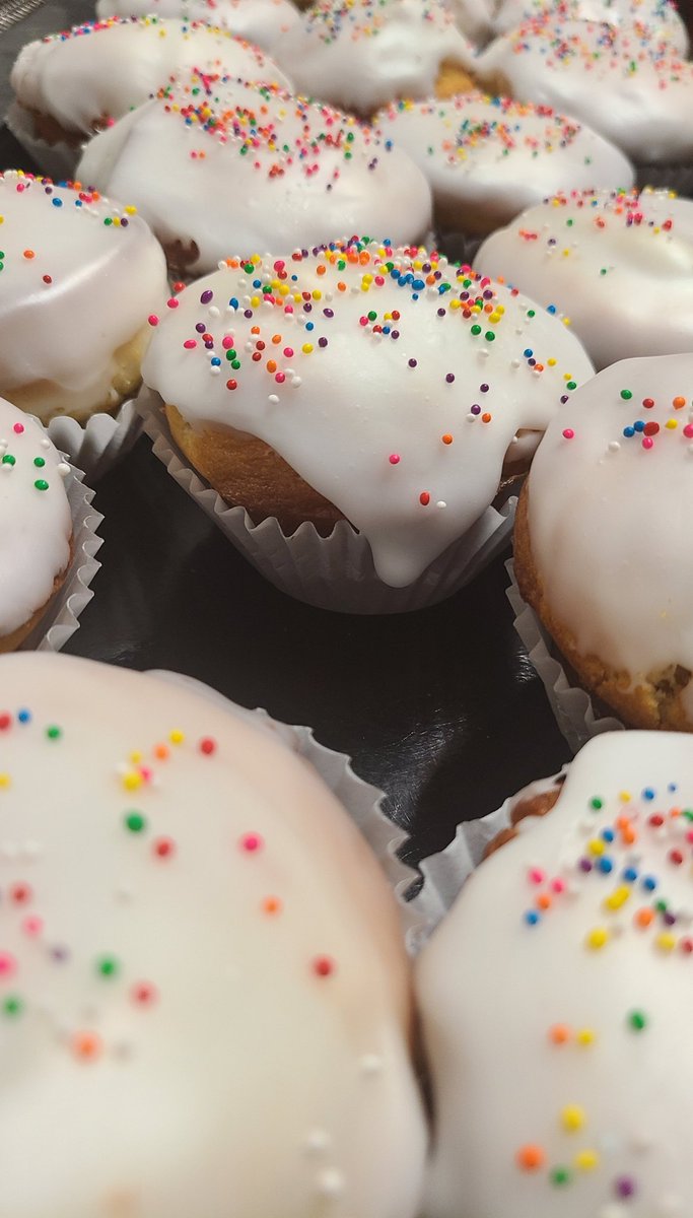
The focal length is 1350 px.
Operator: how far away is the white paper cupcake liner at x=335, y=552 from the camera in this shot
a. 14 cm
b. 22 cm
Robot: b
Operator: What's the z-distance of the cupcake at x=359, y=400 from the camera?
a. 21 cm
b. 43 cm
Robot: a
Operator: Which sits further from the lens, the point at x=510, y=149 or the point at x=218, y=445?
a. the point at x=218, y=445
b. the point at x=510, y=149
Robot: b
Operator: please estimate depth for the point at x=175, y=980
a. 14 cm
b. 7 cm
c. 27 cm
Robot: a
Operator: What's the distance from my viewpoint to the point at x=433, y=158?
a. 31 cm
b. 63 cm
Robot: a
